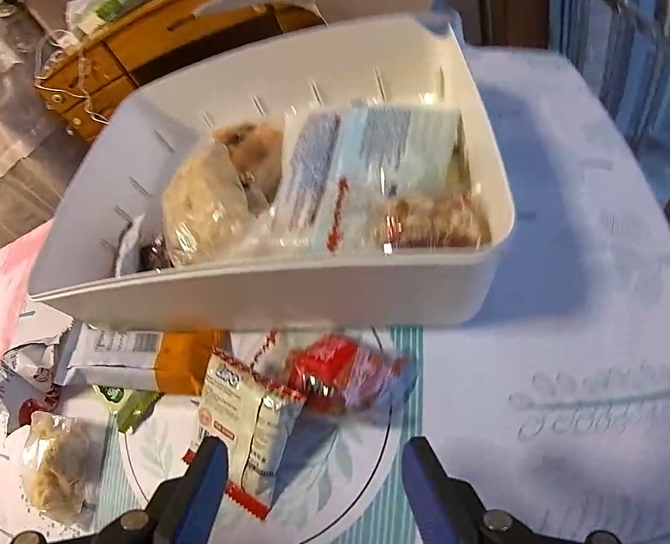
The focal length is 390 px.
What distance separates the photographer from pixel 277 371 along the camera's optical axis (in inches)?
9.02

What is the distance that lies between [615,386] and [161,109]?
0.449 metres

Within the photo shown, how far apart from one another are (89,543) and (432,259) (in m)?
0.143

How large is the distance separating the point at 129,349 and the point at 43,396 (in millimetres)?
136

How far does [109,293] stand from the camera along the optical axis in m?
0.199

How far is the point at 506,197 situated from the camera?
0.145 metres

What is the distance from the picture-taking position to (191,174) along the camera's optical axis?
252mm

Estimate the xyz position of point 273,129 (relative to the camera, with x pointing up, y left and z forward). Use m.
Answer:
(0.116, 0.047, 0.294)

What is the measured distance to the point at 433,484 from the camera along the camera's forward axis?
80mm

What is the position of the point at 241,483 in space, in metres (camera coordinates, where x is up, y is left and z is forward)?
(-0.117, 0.053, 0.189)

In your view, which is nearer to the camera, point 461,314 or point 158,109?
point 461,314

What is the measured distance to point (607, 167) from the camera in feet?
0.822

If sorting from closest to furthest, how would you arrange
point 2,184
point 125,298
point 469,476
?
point 469,476 < point 125,298 < point 2,184

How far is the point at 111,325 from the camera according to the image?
0.252 meters

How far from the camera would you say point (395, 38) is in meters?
0.282

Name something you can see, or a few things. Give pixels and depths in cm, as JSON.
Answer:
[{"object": "white bin", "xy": [288, 295], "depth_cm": 19.1}, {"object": "red packet", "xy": [345, 380], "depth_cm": 18.6}]

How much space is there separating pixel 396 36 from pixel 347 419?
0.295 metres

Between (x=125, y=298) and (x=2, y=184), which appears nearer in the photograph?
(x=125, y=298)
